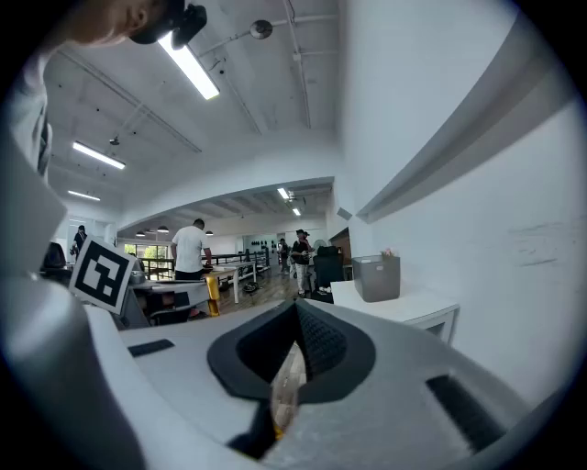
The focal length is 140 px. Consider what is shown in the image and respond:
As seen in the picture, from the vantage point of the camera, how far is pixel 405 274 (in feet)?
2.85

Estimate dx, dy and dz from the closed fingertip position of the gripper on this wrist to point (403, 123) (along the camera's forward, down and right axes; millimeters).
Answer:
(373, -595, 550)

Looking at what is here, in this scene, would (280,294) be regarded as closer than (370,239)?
No

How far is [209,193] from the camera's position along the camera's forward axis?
231.1 cm

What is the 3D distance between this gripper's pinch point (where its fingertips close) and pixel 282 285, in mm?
4090

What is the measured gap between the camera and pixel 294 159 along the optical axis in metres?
2.06

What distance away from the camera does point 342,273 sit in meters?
2.13

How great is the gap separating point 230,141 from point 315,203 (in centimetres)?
388.7

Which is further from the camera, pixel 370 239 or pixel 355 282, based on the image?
pixel 370 239

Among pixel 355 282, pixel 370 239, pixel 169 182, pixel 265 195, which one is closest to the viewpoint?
pixel 355 282

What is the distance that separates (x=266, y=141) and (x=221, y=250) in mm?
5143

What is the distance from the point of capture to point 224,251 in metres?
5.79

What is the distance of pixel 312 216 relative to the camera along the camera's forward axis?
18.550 ft

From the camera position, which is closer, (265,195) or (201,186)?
(201,186)

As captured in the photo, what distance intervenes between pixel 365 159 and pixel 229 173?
220.4 centimetres

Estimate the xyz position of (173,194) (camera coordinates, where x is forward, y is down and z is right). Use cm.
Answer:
(253.9, -86.2, -278.1)

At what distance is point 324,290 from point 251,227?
4507 millimetres

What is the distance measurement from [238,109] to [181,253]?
247.1cm

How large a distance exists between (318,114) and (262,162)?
3.911ft

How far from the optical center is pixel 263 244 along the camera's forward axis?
557.2 cm

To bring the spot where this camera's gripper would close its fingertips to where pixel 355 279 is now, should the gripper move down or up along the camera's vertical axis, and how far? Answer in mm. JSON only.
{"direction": "down", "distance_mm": 296}

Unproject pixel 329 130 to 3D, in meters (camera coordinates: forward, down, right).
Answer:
(2.001, -1.700, 0.592)

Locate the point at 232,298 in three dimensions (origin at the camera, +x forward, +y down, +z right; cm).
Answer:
(285.8, 155.2, -143.1)

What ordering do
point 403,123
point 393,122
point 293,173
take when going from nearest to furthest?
point 403,123 → point 393,122 → point 293,173

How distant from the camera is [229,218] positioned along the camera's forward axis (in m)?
5.83

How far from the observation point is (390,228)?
3.603 feet

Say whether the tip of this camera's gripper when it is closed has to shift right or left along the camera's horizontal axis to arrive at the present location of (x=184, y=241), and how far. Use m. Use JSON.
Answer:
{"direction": "left", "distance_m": 1.628}
